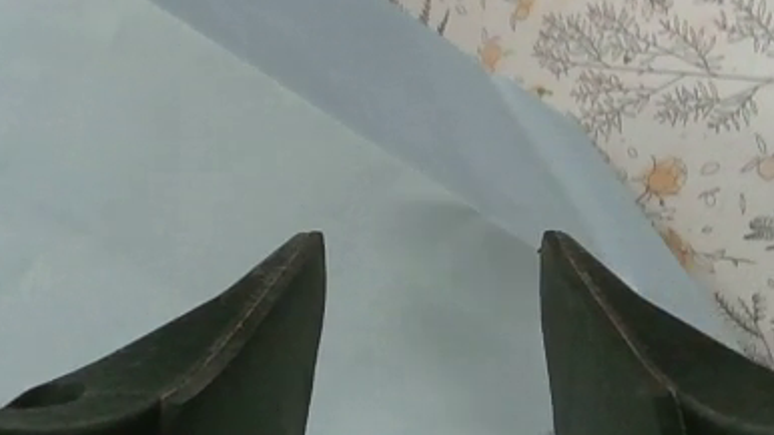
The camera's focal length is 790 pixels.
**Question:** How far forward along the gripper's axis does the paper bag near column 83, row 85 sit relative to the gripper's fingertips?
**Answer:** 0.040 m along the approach axis.

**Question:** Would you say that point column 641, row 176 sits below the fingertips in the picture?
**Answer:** Nope.

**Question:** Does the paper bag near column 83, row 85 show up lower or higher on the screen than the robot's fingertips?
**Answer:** In the camera image, the paper bag near column 83, row 85 appears higher than the robot's fingertips.

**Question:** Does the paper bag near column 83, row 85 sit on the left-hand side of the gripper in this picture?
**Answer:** Yep

